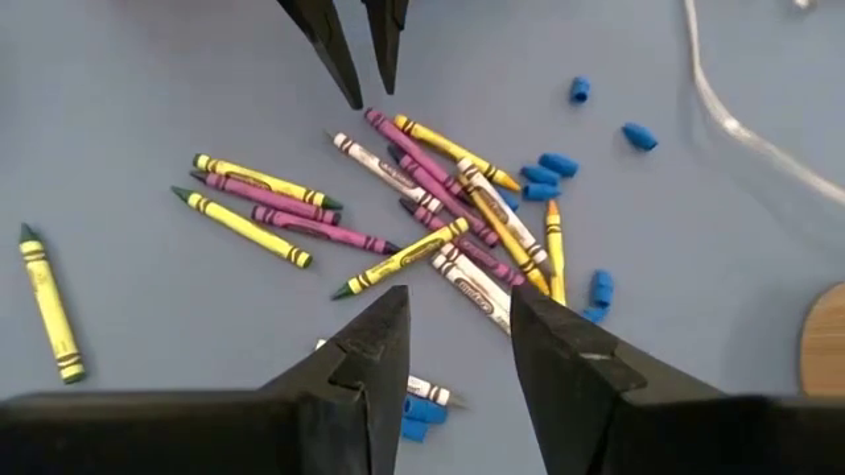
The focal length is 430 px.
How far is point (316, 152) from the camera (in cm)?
27.0
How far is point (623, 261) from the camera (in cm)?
27.4
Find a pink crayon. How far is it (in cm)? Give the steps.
Location: (266, 215)
Opposite edges: (252, 211), (397, 251)
Span in pixels = sqrt((397 - 252)^2 + (251 - 211)^2) = 150 px
Actual span ≈ 8.8 cm
Depth = focal length * actual span / span in pixels = 430 * 8.8 / 150 = 25.2 cm
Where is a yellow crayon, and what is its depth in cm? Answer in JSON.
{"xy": [69, 358], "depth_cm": 21.9}
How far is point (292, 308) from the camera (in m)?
0.242
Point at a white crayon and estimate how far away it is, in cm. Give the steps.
Location: (350, 147)
Opposite edges: (334, 134), (440, 209)
Span in pixels = sqrt((440 - 334)^2 + (209 - 134)^2) = 130 px
Actual span ≈ 8.1 cm
Depth = focal length * actual span / span in pixels = 430 * 8.1 / 130 = 26.8 cm
